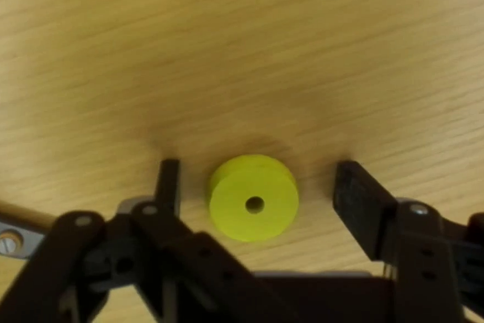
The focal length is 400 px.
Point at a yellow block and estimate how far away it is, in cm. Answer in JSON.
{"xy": [251, 195], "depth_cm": 16.1}
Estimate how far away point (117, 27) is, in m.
0.15
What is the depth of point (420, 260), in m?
0.09
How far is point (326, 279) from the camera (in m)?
0.10
